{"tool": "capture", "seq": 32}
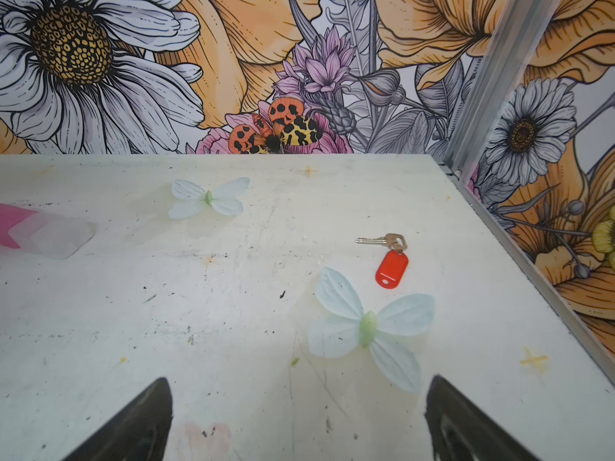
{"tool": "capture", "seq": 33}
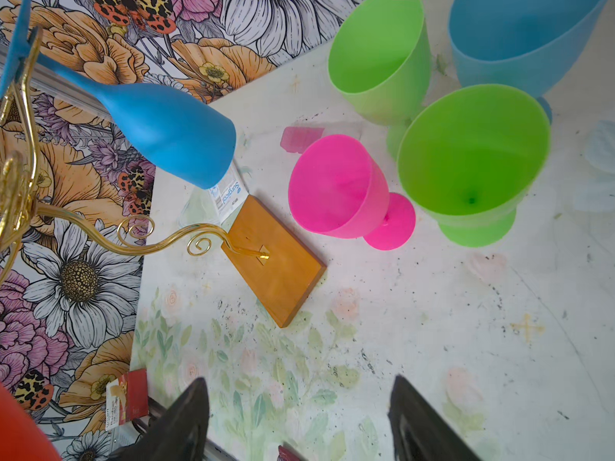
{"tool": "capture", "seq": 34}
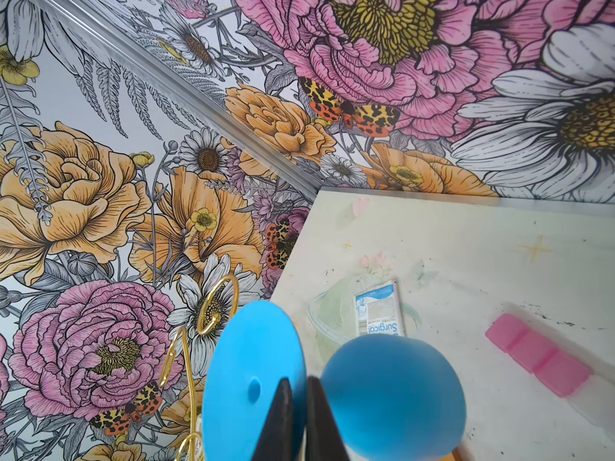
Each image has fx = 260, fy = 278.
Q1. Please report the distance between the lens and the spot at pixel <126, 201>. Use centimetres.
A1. 57.2 cm

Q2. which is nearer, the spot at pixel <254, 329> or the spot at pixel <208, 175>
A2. the spot at pixel <254, 329>

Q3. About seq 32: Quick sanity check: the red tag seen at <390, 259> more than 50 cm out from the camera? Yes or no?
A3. no

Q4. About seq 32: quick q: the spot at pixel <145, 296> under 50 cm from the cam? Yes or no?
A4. yes

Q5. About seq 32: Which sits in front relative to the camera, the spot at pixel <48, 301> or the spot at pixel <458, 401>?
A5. the spot at pixel <458, 401>

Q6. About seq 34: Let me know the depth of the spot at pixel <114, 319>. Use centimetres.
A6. 58.7 cm

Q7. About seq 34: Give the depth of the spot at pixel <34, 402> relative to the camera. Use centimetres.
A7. 52.8 cm

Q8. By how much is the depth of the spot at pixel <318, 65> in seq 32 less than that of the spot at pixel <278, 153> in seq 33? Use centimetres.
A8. 12.1 cm

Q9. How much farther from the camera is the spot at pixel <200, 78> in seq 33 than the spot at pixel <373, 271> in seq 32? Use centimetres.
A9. 37.1 cm

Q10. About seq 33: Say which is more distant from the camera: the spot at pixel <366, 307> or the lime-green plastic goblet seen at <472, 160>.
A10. the spot at pixel <366, 307>

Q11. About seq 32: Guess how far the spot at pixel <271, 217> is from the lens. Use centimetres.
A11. 30.1 cm

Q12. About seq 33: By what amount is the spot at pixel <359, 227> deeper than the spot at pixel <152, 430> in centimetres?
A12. 16.4 cm

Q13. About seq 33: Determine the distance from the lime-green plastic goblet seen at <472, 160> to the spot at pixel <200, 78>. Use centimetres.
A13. 62.2 cm

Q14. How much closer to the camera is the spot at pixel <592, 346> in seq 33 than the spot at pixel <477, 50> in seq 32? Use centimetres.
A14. 14.3 cm

